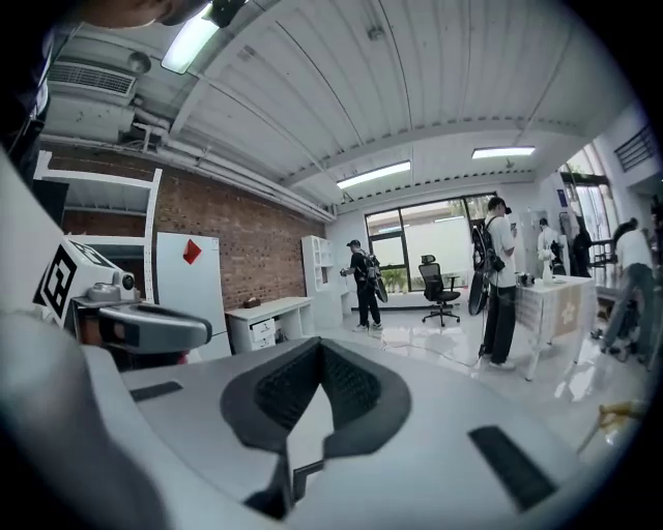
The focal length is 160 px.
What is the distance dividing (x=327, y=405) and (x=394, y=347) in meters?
1.18

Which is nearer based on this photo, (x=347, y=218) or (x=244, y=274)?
(x=244, y=274)

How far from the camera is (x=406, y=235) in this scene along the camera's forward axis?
3.46 metres

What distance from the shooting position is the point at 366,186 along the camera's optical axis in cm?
304.4

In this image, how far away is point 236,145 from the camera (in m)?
1.54

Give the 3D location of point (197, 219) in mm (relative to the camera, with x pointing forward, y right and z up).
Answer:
(1474, -1459, 531)

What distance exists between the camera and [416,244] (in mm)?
3351

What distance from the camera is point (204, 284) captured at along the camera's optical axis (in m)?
1.05

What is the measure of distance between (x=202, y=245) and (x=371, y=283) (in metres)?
2.29

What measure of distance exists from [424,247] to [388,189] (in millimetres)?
1572

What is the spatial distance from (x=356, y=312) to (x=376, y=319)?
102.2cm

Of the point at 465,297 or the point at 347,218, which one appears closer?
the point at 465,297

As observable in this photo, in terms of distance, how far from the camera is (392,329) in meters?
2.38

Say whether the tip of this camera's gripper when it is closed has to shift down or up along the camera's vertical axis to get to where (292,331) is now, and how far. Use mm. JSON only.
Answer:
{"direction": "down", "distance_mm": 925}

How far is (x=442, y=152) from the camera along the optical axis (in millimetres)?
1847

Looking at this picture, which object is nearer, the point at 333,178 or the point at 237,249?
the point at 237,249

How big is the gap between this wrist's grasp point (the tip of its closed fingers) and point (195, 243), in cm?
135.3

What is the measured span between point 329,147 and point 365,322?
2.81 m

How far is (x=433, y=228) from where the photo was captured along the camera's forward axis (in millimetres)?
3162

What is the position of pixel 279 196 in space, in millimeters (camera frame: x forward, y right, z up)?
(2377, -734, 1141)

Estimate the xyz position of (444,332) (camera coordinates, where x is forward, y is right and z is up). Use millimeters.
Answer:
(1833, 1748, -970)

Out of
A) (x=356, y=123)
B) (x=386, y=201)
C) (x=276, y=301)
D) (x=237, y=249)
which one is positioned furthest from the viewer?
(x=386, y=201)

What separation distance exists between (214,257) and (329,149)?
2.01m

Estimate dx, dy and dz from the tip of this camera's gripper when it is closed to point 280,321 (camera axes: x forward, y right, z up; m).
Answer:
(2.183, -0.670, -0.804)

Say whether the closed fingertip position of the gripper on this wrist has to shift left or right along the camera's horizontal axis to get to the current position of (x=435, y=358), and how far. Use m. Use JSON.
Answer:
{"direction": "right", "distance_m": 1.241}

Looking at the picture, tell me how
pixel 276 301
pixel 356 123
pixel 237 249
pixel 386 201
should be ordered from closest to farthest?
pixel 356 123 < pixel 237 249 < pixel 276 301 < pixel 386 201

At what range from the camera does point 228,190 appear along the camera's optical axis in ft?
6.00
